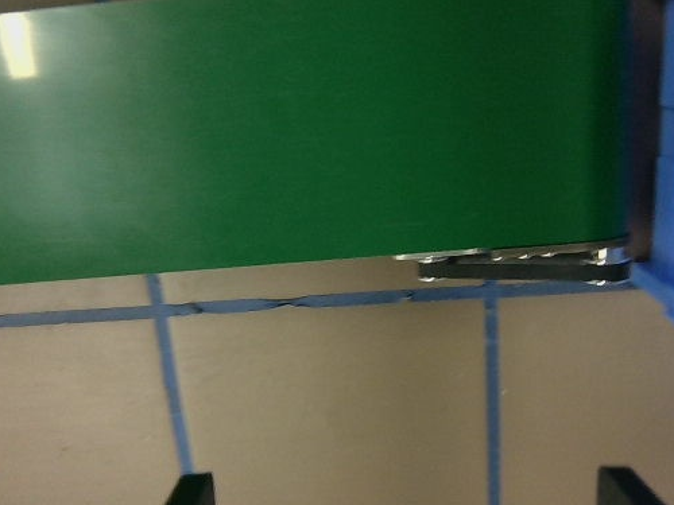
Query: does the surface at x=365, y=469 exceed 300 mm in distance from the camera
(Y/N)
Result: Y
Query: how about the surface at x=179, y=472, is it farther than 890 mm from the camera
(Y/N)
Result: N
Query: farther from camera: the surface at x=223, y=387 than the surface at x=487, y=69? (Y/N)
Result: Y
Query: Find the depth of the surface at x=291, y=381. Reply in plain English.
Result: From where the picture was taken, the surface at x=291, y=381 is about 469 mm away.
